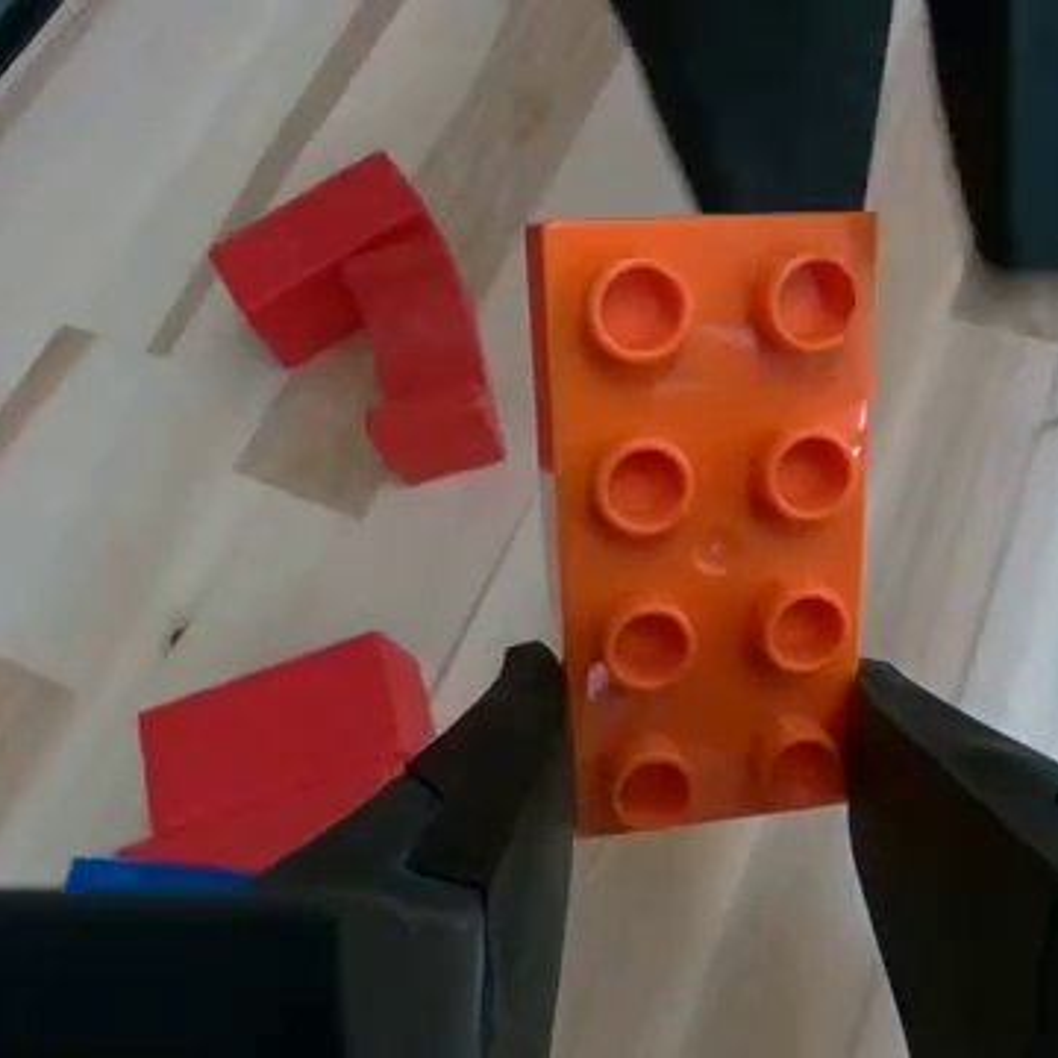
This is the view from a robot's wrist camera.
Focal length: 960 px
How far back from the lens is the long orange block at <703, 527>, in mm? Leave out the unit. 94
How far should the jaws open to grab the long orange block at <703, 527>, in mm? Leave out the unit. 31
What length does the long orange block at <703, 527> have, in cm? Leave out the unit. 6.0
